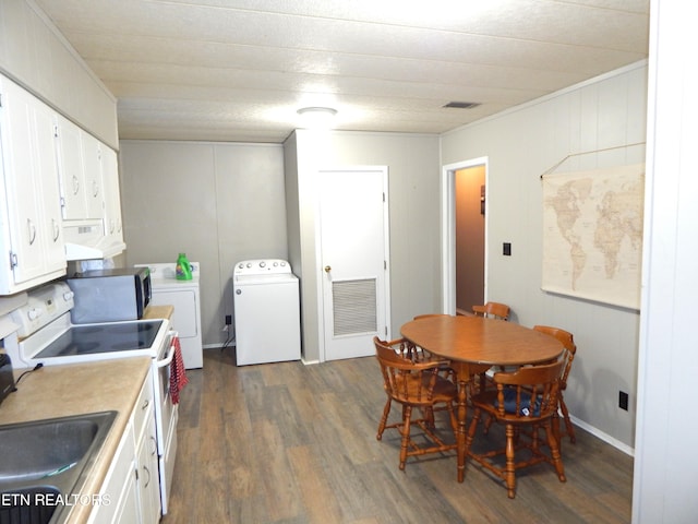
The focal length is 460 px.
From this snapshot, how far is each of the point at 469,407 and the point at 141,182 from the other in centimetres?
398

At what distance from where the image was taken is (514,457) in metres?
2.53

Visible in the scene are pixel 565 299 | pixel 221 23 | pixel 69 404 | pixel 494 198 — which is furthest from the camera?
pixel 494 198

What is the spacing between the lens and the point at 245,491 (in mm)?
2566

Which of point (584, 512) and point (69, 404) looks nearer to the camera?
point (69, 404)

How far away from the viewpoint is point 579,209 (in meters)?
3.06

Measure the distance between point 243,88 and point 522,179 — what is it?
7.20 feet

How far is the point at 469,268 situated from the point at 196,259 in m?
3.50

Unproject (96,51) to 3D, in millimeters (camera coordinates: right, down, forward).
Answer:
(-1253, -1042, 2289)

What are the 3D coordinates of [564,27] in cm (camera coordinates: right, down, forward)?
(99, -107, 212)

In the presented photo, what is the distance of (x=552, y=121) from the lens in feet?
10.9

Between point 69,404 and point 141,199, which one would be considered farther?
point 141,199

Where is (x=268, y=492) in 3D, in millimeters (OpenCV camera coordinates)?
(-444, 1277, 2555)

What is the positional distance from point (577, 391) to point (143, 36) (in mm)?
3380

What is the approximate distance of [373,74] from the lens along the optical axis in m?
2.75

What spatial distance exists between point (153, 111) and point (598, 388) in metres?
3.78

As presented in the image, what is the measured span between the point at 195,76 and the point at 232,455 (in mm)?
2335

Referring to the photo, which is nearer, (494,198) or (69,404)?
(69,404)

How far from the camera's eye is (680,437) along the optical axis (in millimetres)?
1265

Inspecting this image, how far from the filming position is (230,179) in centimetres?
519

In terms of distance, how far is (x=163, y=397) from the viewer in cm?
237

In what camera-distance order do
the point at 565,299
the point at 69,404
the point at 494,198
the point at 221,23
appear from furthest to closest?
the point at 494,198 > the point at 565,299 > the point at 221,23 > the point at 69,404

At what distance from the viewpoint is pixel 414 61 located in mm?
2533
